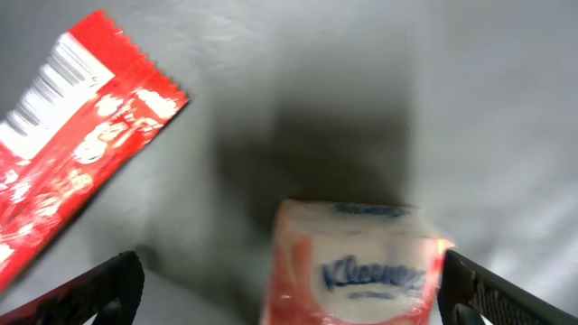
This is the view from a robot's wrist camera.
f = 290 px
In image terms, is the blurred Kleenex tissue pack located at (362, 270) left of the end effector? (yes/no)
no
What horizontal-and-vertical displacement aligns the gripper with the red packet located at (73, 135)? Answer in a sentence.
Pointing the fingers straight at the red packet located at (73, 135) calls for a shift of 62 mm left and 42 mm up.
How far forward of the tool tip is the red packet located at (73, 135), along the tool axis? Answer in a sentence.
The approach depth from the fingertips to the red packet located at (73, 135) is about 8 mm.
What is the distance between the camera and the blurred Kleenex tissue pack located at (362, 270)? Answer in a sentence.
The blurred Kleenex tissue pack located at (362, 270) has a depth from the camera of 74 mm.
